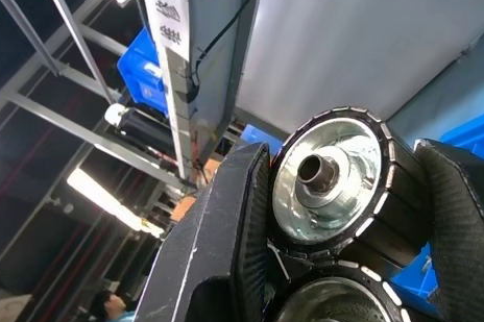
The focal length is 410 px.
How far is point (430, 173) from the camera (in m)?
0.087
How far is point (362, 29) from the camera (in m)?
0.826
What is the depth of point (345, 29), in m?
0.844
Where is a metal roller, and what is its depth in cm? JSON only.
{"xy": [351, 201], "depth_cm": 8.1}
